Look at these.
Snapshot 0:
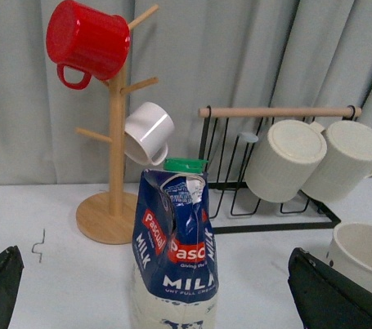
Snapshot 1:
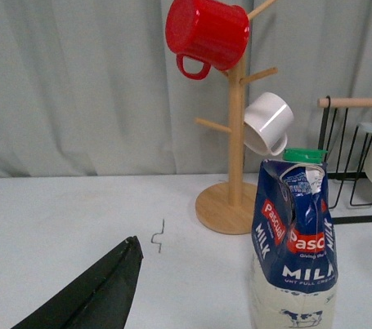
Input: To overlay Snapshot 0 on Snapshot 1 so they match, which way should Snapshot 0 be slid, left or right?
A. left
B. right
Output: B.
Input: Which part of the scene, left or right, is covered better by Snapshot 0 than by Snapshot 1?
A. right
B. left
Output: A.
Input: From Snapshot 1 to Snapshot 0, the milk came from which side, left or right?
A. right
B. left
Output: A.
